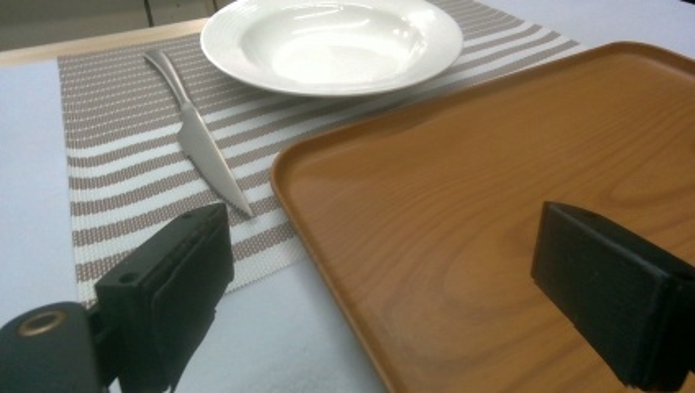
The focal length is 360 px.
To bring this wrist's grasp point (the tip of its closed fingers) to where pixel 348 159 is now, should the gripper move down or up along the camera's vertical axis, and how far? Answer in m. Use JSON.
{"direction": "up", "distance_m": 0.031}

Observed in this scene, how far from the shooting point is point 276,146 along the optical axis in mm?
241

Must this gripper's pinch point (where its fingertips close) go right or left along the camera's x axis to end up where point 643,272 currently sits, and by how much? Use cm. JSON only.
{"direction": "right", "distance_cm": 4.4}

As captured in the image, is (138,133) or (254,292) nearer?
(254,292)

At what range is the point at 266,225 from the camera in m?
0.196

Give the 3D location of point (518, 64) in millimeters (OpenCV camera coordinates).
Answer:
(157, -122, 326)

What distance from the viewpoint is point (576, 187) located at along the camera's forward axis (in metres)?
0.216

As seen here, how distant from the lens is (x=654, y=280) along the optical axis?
0.061 meters

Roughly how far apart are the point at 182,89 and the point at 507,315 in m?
0.277

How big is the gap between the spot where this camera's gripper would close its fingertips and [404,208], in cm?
9.1

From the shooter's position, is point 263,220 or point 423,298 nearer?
point 423,298

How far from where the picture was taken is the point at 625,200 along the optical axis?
8.23 inches

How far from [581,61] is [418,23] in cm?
15.2

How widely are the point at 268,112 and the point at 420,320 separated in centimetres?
18.7

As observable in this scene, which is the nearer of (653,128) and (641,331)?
(641,331)

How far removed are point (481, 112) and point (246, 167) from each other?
17.6 centimetres

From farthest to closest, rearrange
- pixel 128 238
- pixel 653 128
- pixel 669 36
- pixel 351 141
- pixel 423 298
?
1. pixel 669 36
2. pixel 653 128
3. pixel 351 141
4. pixel 128 238
5. pixel 423 298

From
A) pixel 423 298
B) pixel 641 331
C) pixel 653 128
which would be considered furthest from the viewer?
pixel 653 128

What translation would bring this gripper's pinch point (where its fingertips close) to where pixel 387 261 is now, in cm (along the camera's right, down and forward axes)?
(1.0, 2.5, 6.5)

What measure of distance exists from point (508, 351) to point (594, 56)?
0.307 metres

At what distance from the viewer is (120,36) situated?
0.368m

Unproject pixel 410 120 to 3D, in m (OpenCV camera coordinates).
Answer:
(0.045, -0.055, 0.257)

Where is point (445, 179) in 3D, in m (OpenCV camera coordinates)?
(0.060, -0.011, 0.219)

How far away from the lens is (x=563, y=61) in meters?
0.312

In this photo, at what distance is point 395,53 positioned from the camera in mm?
316

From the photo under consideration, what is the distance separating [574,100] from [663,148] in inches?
2.70

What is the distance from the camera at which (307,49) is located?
1.066 feet
